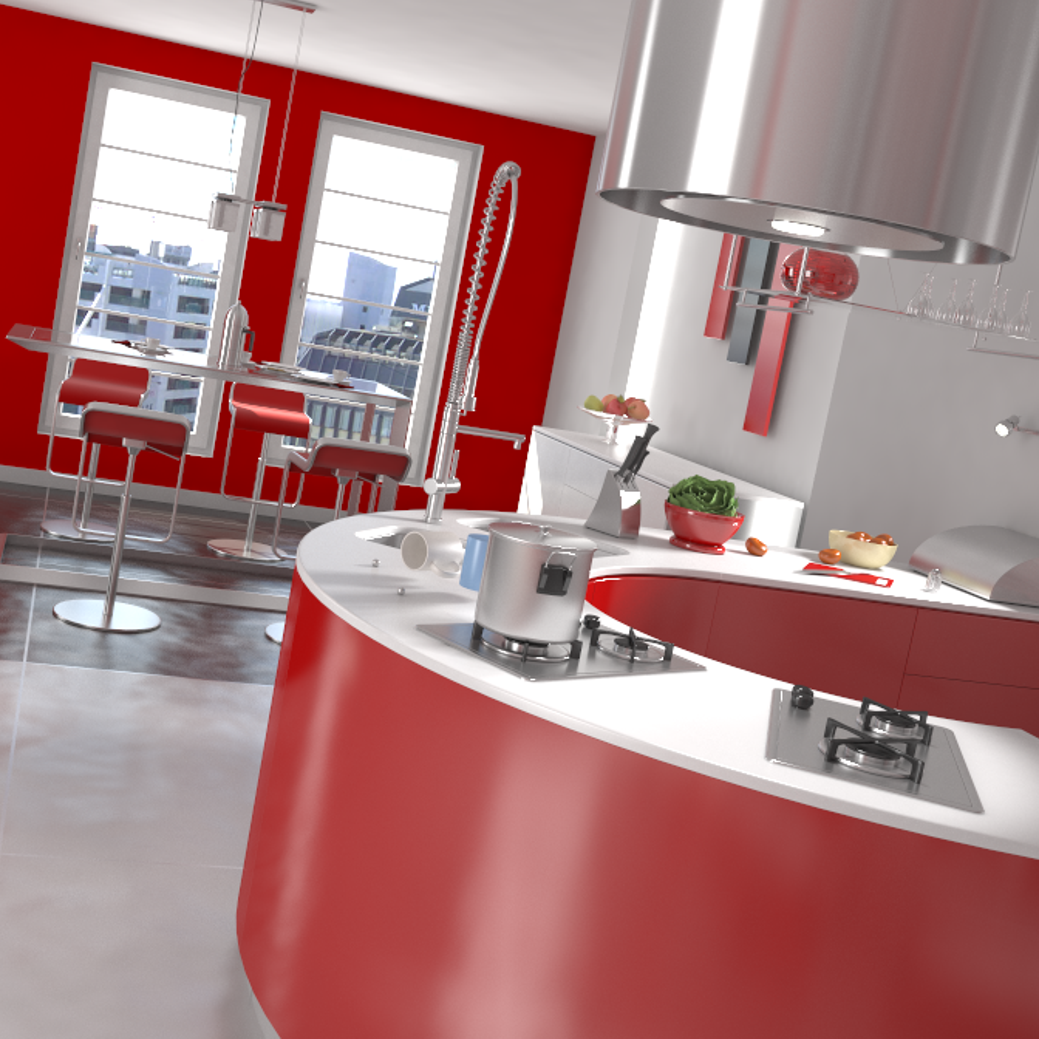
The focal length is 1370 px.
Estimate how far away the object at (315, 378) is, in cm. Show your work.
Opposite edges: (295, 376), (344, 382)
Physical size ≈ 21.6 cm
Size in pixels = √((344 − 295)² + (382 − 376)²) = 49 px
Depth = focal length × physical size ÷ size in pixels = 1370 × 21.6 ÷ 49 = 603.9 cm
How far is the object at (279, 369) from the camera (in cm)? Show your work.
Opposite edges: (257, 367), (301, 369)
Physical size ≈ 19.8 cm
Size in pixels = √((301 − 257)² + (369 − 367)²) = 44 px
Depth = focal length × physical size ÷ size in pixels = 1370 × 19.8 ÷ 44 = 616.5 cm
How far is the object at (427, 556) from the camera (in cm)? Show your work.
Opposite edges: (399, 547), (461, 559)
Physical size ≈ 12.6 cm
Size in pixels = √((461 − 399)² + (559 − 547)²) = 63 px
Depth = focal length × physical size ÷ size in pixels = 1370 × 12.6 ÷ 63 = 274.0 cm
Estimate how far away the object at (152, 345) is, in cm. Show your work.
Opposite edges: (128, 342), (173, 350)
Physical size ≈ 21.1 cm
Size in pixels = √((173 − 128)² + (350 − 342)²) = 46 px
Depth = focal length × physical size ÷ size in pixels = 1370 × 21.1 ÷ 46 = 628.4 cm
